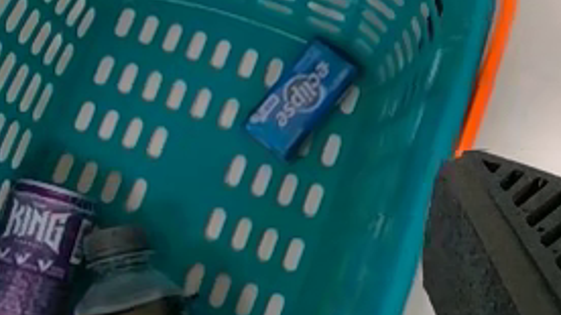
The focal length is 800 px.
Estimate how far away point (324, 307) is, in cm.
41.0
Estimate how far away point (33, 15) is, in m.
0.478
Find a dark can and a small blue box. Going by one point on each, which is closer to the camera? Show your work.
Dark can: at (21, 305), depth ≈ 46.3 cm
Small blue box: at (314, 82), depth ≈ 51.6 cm
Compare the depths: 46.3 < 51.6
Answer: dark can
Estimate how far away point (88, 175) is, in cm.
53.7
